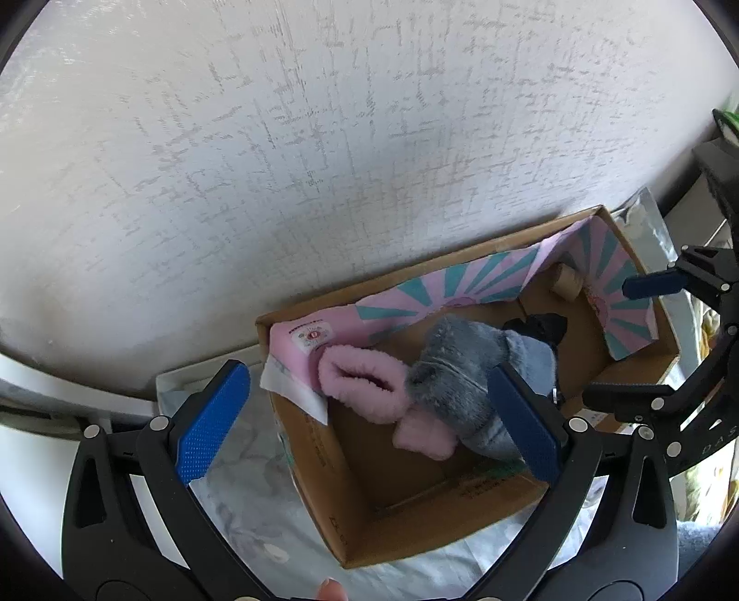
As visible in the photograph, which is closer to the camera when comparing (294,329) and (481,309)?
(294,329)

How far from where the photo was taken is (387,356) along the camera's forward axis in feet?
0.679

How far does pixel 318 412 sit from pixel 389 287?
0.107 m

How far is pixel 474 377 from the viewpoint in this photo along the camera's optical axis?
17.3 centimetres

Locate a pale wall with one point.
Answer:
[324,139]

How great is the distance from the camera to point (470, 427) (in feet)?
0.563

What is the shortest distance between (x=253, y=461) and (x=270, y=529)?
0.083 metres

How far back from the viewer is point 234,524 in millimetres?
211

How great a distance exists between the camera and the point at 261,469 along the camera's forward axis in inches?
9.76

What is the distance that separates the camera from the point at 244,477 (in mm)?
243

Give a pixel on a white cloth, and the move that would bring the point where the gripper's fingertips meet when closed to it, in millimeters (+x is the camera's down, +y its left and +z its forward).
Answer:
(245, 518), offset (208, 135, 91)

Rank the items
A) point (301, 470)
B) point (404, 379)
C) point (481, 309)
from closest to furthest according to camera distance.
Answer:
point (301, 470) < point (404, 379) < point (481, 309)

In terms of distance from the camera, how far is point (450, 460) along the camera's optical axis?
214 mm

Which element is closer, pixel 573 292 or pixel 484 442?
pixel 484 442

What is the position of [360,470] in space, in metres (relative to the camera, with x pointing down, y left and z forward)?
(0.154, 0.007, 0.220)

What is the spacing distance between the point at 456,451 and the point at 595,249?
0.786 feet

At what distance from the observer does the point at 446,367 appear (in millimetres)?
178

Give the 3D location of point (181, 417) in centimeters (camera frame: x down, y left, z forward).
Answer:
(3.7, 5.8, 6.9)

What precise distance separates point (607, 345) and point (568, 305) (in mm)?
70
